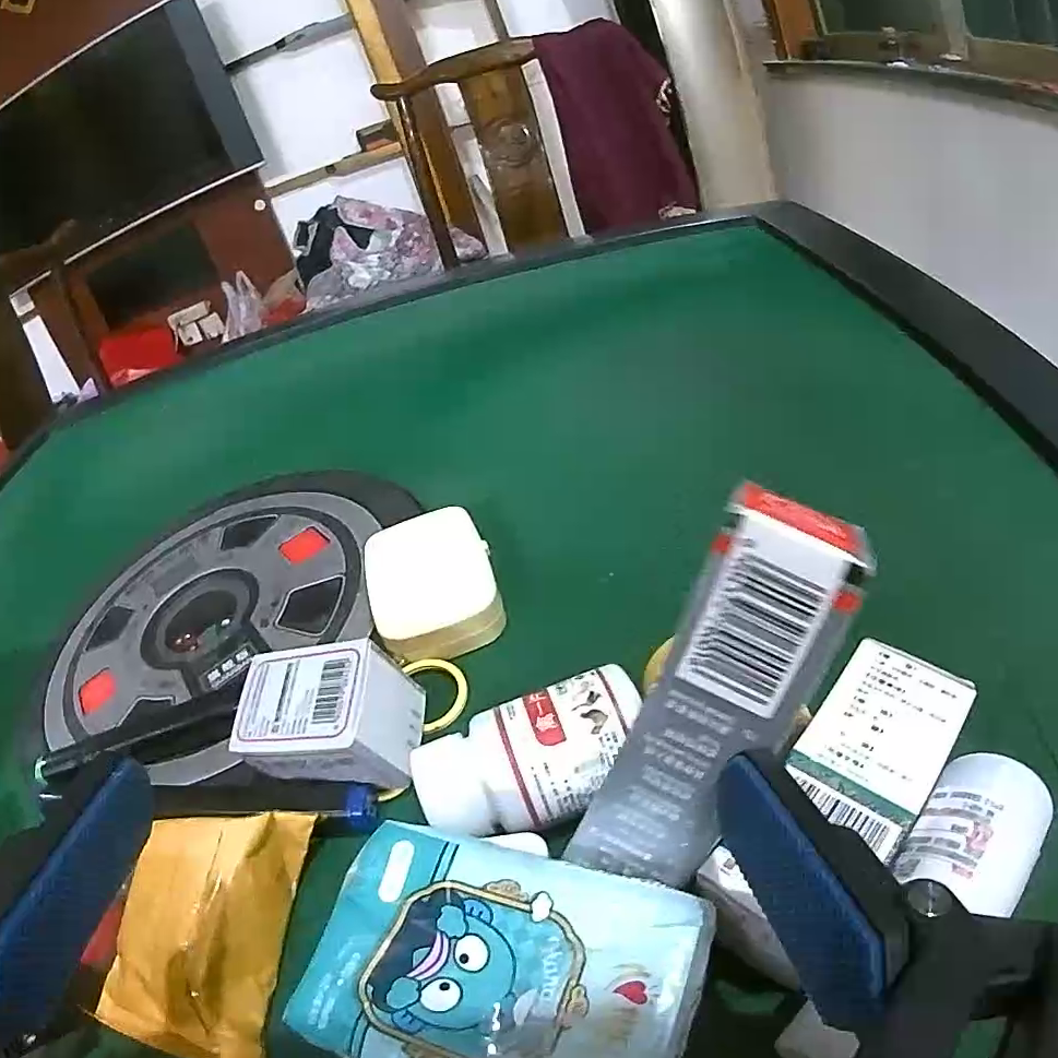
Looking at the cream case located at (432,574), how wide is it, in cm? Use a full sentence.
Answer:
The physical width of the cream case located at (432,574) comes out to 4.5 centimeters.
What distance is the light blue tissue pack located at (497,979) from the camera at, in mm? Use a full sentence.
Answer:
In camera coordinates, the light blue tissue pack located at (497,979) has a depth of 107 millimeters.
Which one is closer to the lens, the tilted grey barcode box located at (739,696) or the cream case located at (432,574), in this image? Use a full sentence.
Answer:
Of the tilted grey barcode box located at (739,696) and the cream case located at (432,574), the lower depth value goes to the tilted grey barcode box.
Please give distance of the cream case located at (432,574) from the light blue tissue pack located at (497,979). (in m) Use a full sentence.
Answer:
A straight line from the cream case located at (432,574) to the light blue tissue pack located at (497,979) would be 0.154 meters long.
